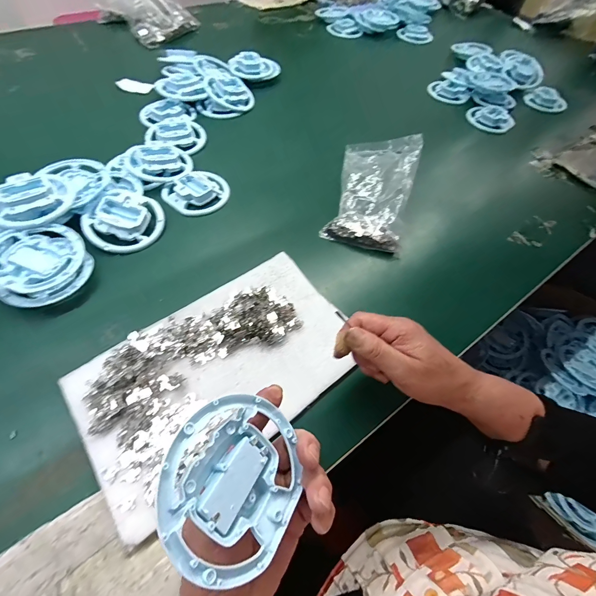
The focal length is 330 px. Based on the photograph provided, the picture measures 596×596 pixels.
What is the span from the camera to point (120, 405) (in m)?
0.33

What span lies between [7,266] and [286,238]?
36.5cm

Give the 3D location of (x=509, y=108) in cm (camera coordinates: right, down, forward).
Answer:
(49.6, -44.4, 76.5)

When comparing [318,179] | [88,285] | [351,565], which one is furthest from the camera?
[318,179]

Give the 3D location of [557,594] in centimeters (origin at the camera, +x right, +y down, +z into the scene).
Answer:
(17.6, 20.1, 22.1)

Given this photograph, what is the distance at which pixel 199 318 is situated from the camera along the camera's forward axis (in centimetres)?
39.9

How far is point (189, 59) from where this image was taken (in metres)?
0.72

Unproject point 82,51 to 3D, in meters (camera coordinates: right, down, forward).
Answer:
(-0.546, -0.626, 0.826)

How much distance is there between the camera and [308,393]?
0.36m

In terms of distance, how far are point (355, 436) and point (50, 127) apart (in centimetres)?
93.2

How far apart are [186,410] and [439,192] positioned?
1150 millimetres

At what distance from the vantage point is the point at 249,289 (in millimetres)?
433

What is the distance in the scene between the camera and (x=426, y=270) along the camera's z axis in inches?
30.76

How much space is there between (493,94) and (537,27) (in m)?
0.56

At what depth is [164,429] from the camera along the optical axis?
327mm

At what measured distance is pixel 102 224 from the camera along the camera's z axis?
0.46 metres

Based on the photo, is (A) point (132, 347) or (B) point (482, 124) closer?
(A) point (132, 347)

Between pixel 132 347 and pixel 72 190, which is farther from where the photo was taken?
pixel 72 190

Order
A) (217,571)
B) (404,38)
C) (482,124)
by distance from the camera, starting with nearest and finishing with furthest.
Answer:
1. (217,571)
2. (482,124)
3. (404,38)

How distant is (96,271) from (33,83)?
63.2 centimetres

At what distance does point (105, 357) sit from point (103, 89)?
74.7 cm

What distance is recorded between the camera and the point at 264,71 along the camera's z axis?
29.80 inches

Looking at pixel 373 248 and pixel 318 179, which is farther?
pixel 318 179
